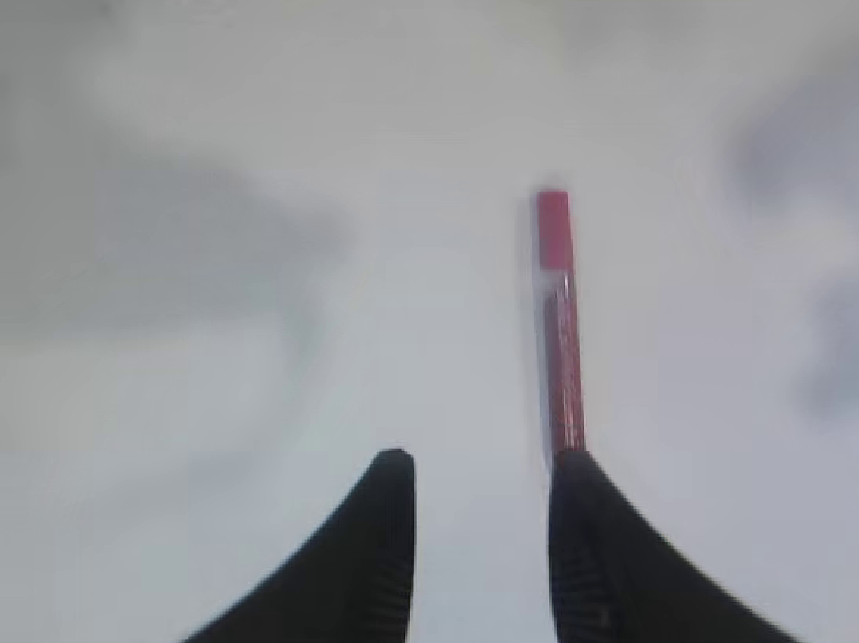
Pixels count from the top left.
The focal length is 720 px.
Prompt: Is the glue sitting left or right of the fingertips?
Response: right

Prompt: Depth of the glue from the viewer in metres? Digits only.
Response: 0.296

